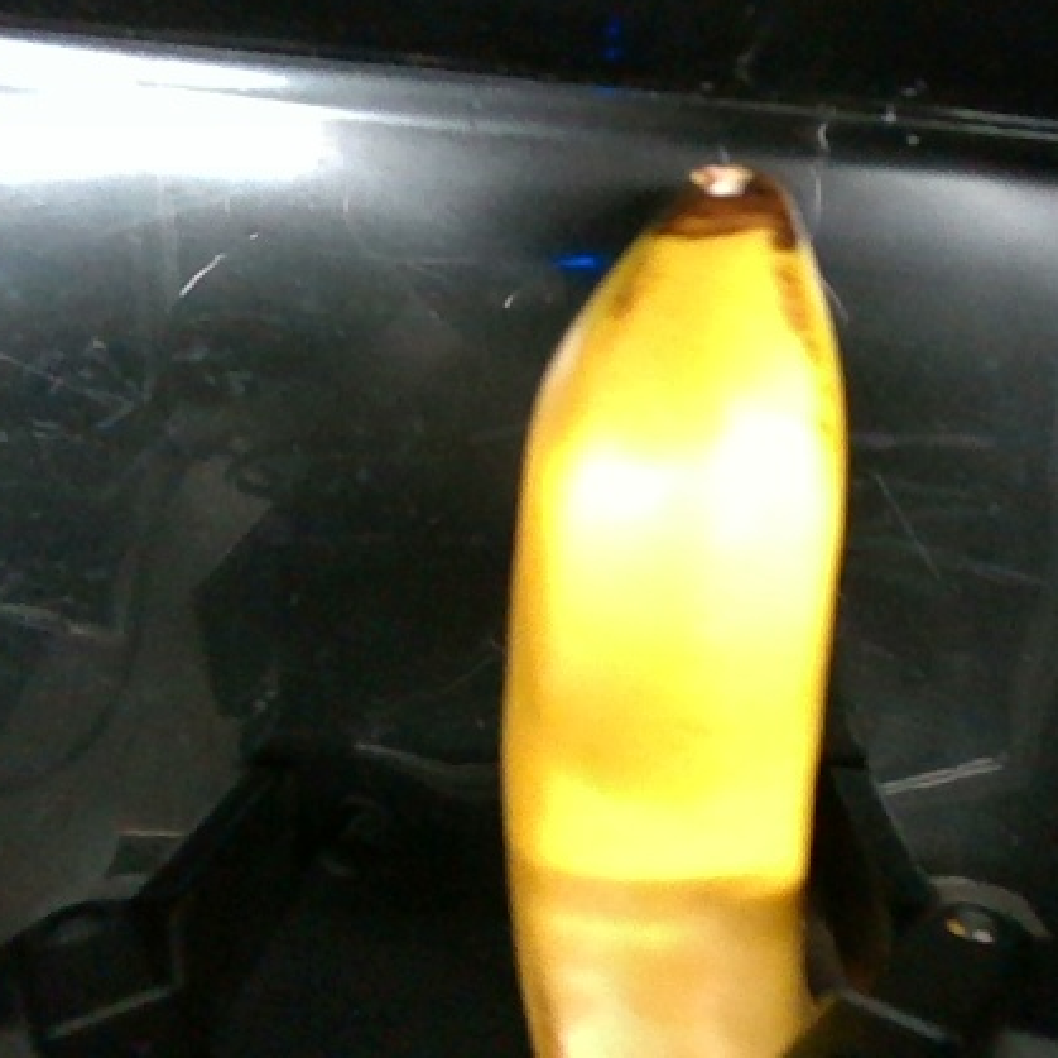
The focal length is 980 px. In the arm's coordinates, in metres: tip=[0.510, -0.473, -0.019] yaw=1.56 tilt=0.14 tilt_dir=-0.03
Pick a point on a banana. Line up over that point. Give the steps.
Banana: at (677, 630)
Where the gripper would land: (560, 832)
Gap right in the picture ≈ 0.017 m
Gap up in the picture ≈ 0.055 m
Picture right, in the arm's axes = (cos(yaw), sin(yaw)) = (cos(1.56), sin(1.56)) = (0.011, 1.000)
Picture up, in the arm's axes = (-sin(yaw), cos(yaw)) = (-1.000, 0.011)
Move = gap right × picture right + gap up × picture up = 0.017 × (0.011, 1.000) + 0.055 × (-1.000, 0.011) = (-0.055, 0.018) m
Goal = tip + move = (0.510, -0.473) + (-0.055, 0.018) = (0.455, -0.455) m
Length of the move = √((-0.055)² + 0.018²) = 0.058 m
Lined up to begin with (within 0.02 m)? 0.058 ≥ 0.02, so no
